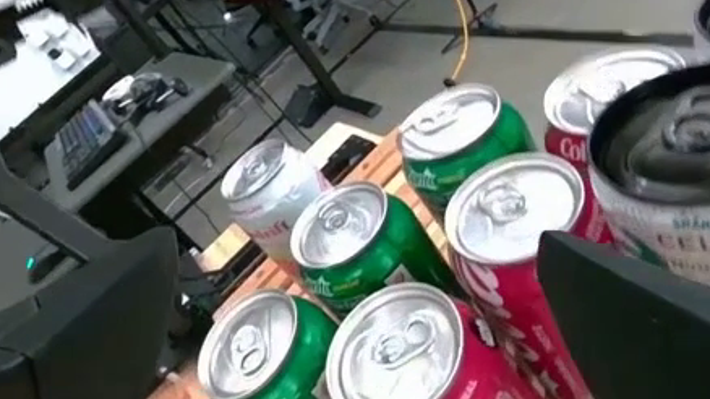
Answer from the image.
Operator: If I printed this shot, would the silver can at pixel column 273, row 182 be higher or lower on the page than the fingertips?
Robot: Higher.
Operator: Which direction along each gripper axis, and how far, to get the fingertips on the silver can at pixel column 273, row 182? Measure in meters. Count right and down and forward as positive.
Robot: [-0.041, 0.074, 0.205]
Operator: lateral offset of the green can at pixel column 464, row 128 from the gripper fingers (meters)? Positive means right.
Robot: 0.058
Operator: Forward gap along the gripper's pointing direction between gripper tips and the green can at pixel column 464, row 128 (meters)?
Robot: 0.147
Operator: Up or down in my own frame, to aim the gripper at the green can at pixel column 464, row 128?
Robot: down
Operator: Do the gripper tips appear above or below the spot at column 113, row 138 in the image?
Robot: Below.
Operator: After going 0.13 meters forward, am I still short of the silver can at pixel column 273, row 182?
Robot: Yep.
